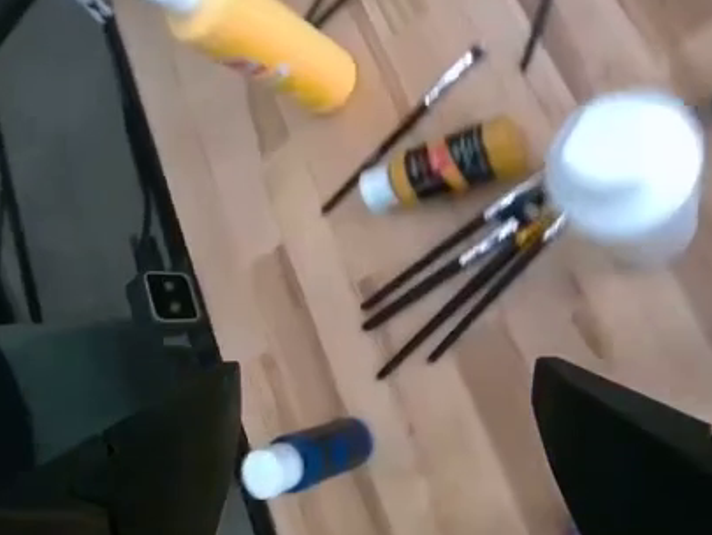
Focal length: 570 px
the spot at <614, 234> z-depth: 20 centimetres
the spot at <343, 231> camera distance: 41 centimetres
depth of the spot at <7, 64>: 67 centimetres
farther from camera (the spot at <552, 115> vs the spot at <602, 153>): The spot at <552, 115>
measured depth of the spot at <438, 106>: 38 centimetres
the spot at <614, 234> to the spot at <343, 231> dist: 24 centimetres
estimated depth of the spot at <561, 328>: 33 centimetres
